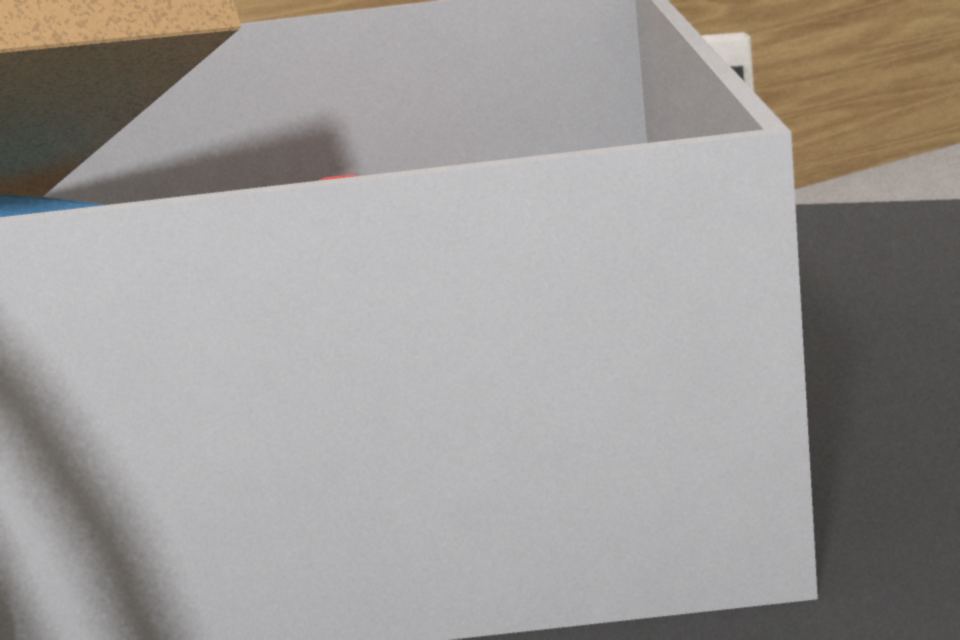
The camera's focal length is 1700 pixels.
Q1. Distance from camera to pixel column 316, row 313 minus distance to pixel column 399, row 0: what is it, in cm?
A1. -329.1

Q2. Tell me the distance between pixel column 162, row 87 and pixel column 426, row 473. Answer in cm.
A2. 19.4

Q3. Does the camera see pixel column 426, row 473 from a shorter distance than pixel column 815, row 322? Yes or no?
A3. Yes.

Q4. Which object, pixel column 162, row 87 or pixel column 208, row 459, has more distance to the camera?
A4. pixel column 162, row 87

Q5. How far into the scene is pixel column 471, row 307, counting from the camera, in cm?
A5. 40.1

